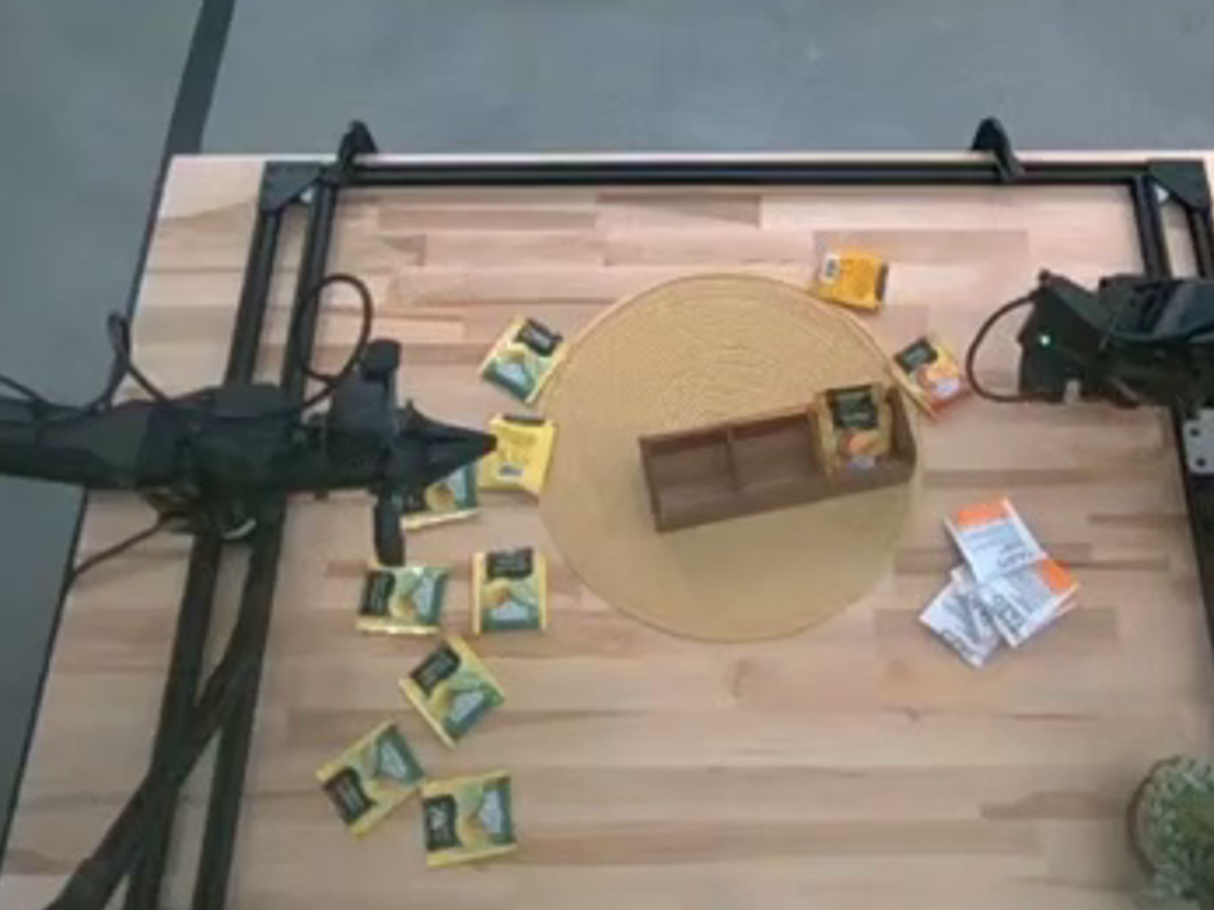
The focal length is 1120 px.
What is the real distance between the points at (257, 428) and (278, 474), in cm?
8.1
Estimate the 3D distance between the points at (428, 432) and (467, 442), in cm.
3.3
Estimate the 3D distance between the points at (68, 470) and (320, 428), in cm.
21.4
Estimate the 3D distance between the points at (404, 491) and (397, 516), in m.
0.055
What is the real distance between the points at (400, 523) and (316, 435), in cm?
10.2
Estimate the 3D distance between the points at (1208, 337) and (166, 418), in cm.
78.5
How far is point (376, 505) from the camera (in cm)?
85.6
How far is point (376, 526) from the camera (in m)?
0.848
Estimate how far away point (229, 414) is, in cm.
79.9
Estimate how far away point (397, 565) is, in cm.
87.4
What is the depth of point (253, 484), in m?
0.864
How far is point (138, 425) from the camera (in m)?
0.855
